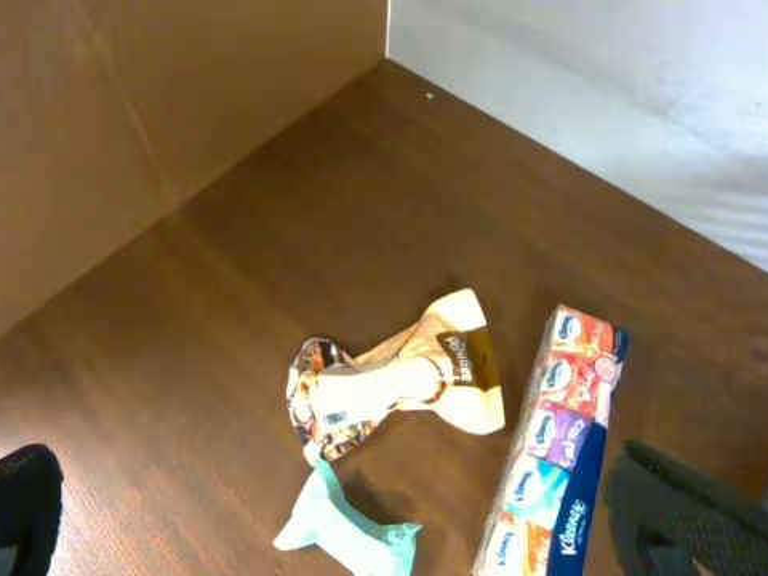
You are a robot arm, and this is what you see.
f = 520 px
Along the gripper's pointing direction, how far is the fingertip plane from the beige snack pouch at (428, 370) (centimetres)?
36 cm

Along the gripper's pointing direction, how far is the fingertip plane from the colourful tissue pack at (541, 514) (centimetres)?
24 cm

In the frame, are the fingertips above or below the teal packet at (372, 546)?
above

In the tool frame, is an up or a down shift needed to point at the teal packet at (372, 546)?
down

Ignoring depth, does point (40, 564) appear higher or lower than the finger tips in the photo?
lower

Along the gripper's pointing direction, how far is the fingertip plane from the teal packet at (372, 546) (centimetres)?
22 cm

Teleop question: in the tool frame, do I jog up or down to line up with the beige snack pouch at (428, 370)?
down

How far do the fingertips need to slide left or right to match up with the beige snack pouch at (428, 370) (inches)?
3 in to the right

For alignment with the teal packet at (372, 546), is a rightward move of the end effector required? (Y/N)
Y

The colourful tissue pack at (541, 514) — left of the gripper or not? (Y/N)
N

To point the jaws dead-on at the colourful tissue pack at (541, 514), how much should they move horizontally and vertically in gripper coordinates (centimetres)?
16 cm to the right, 29 cm down

